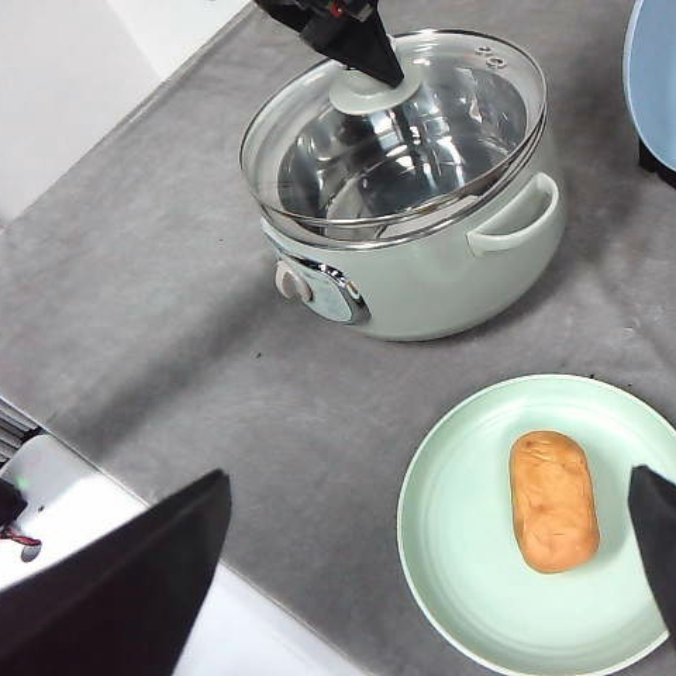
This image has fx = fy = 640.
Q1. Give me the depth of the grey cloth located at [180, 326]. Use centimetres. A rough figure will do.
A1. It's 63 cm away.

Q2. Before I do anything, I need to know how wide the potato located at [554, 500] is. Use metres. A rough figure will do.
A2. Just about 0.05 m.

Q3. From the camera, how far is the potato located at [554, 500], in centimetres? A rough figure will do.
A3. That's 39 cm.

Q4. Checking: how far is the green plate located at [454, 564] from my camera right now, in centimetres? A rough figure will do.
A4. That's 43 cm.

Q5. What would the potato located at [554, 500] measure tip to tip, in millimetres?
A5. 90 mm, roughly.

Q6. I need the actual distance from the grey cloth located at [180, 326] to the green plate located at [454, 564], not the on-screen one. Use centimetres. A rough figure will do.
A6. Looks like 37 cm.

